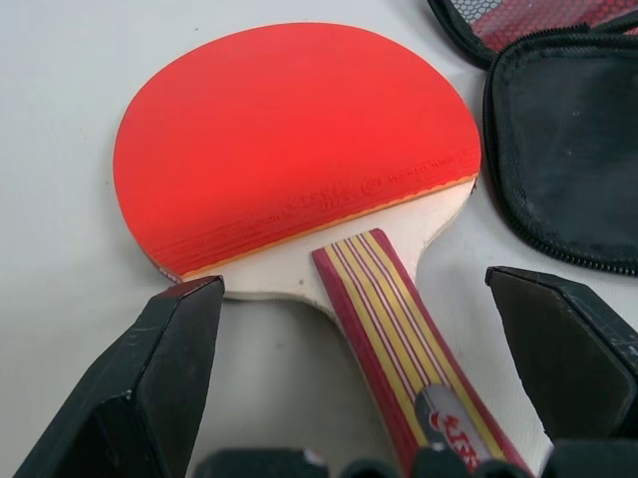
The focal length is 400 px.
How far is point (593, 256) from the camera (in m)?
0.123
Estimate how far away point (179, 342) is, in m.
0.072
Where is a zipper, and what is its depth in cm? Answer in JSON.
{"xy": [579, 30], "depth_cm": 16.9}
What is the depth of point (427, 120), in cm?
15.0
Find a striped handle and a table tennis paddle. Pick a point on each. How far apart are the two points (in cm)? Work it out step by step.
Striped handle: pixel (429, 402), depth ~ 9.1 cm
Table tennis paddle: pixel (289, 139), depth ~ 14.6 cm
Difference in the image plane ~ 8.4 cm
Depth difference = 14.6 - 9.1 = 5.5 cm
Straight-line distance = sqrt(difference in the image plane**2 + depth difference**2) = sqrt(8.4**2 + 5.5**2) = 10.0 cm
